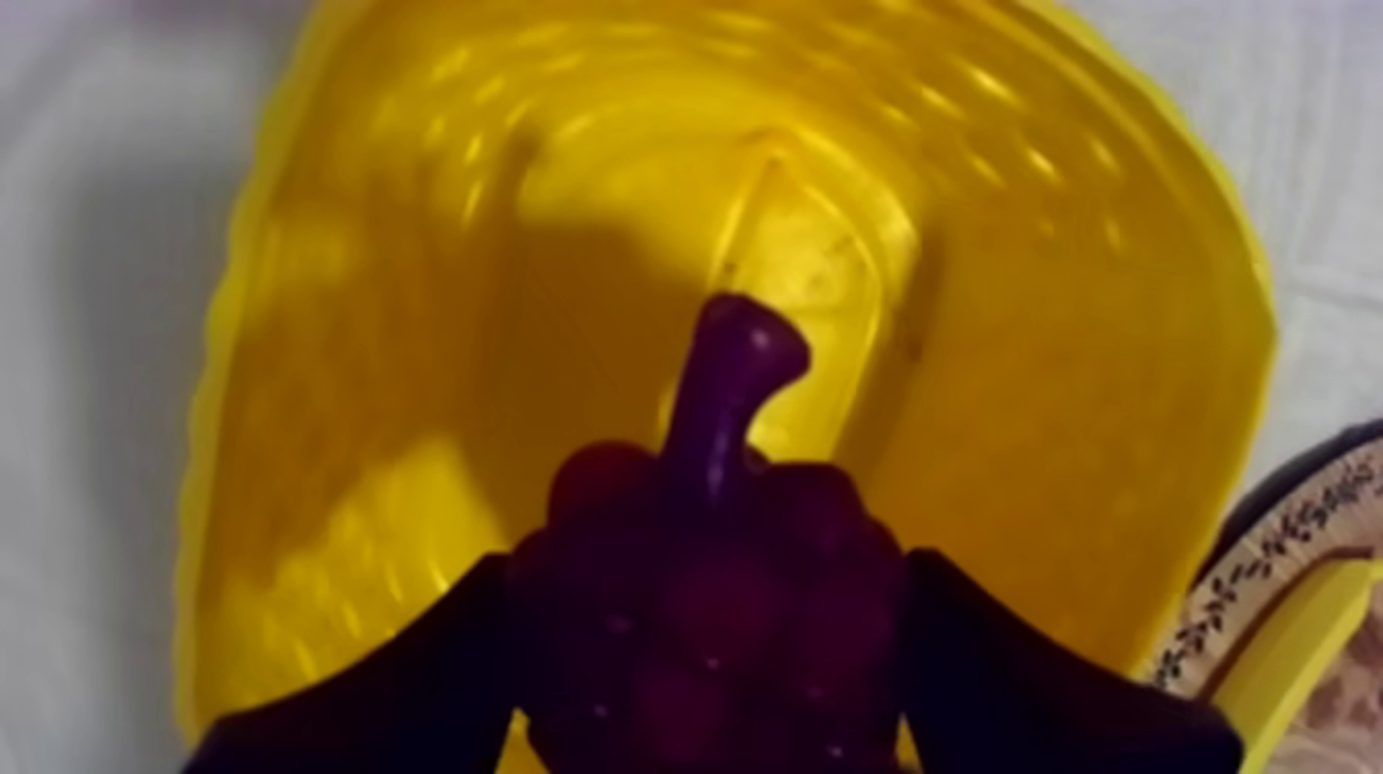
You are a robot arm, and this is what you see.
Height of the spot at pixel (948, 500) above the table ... 35 millimeters
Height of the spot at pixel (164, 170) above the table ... 0 millimeters
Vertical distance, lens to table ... 232 millimeters
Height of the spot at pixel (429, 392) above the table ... 17 millimeters
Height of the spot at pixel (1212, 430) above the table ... 105 millimeters
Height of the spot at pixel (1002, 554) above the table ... 62 millimeters
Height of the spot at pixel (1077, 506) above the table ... 78 millimeters
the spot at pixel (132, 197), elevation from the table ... 0 millimeters
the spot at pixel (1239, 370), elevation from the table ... 107 millimeters
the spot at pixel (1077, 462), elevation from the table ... 72 millimeters
